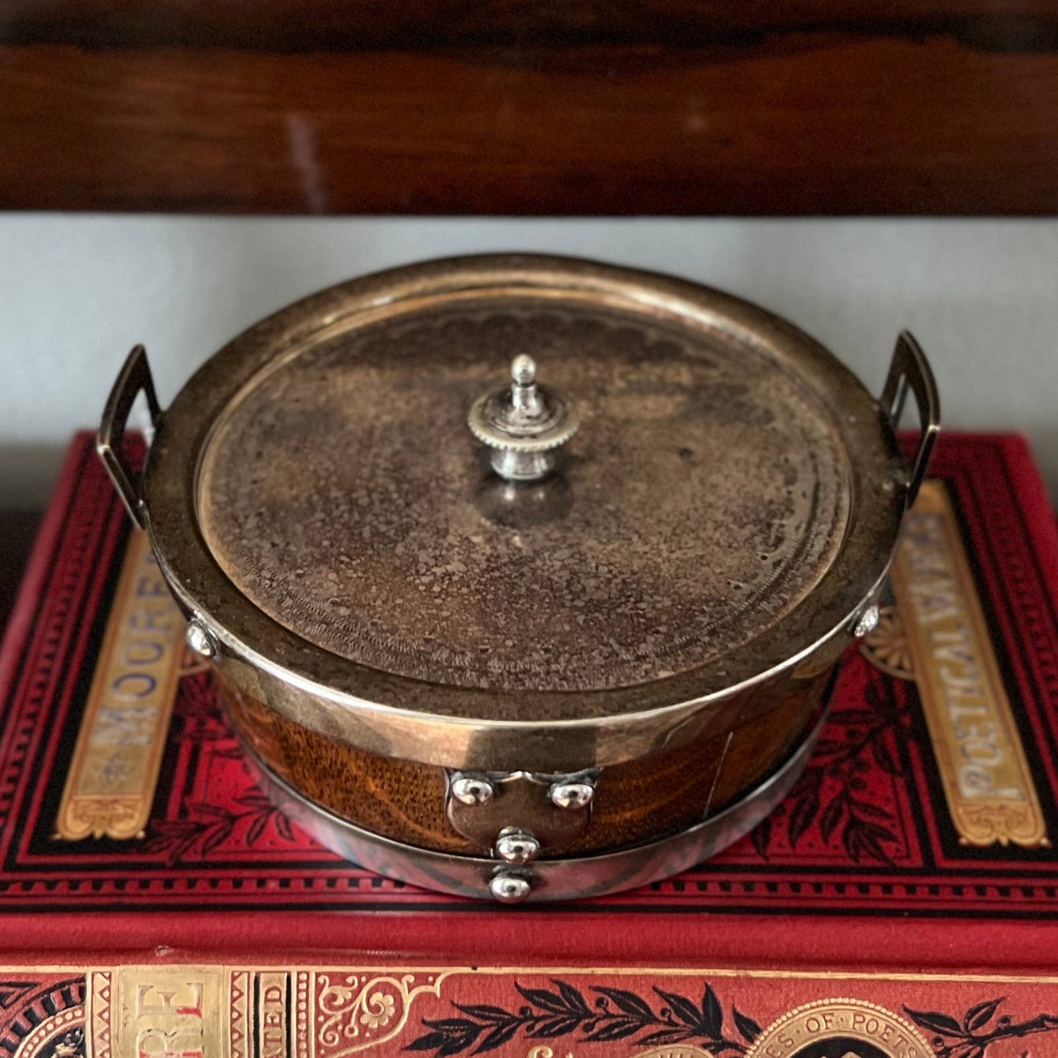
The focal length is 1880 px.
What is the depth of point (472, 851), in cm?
40.9
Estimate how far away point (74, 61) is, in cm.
48.6
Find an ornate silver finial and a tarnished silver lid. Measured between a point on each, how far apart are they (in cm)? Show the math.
Ornate silver finial: pixel (523, 425), depth ≈ 41.9 cm
Tarnished silver lid: pixel (498, 563), depth ≈ 40.8 cm
Offset across the image ≈ 3.1 cm
Depth offset = 41.9 - 40.8 = 1.1 cm
Straight-line distance = √(offset across the image² + depth offset²) = √(3.1² + 1.1²) = 3.3 cm
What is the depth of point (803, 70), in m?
0.489
